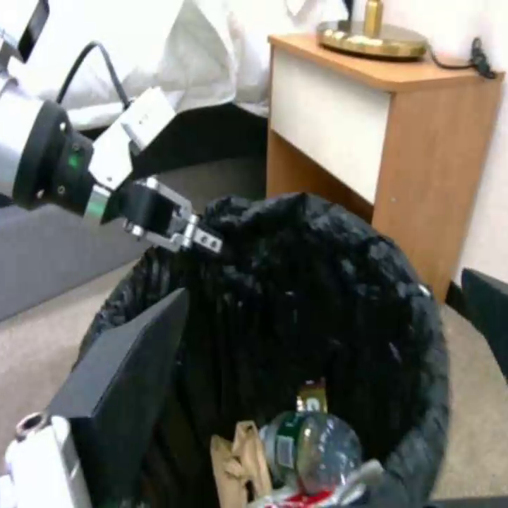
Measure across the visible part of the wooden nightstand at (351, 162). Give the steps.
Real size ≈ 49.2 cm
Edges: (268, 145), (476, 188)
Apparent size = √((476 - 268)² + (188 - 145)²) = 212 px
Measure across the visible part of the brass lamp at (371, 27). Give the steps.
Real size ≈ 20.0 cm
Edges: (326, 21), (420, 34)
Apparent size = √((420 - 326)² + (34 - 21)²) = 95 px
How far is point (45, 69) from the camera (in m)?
0.599
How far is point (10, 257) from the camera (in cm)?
71.2
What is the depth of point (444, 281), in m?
0.846
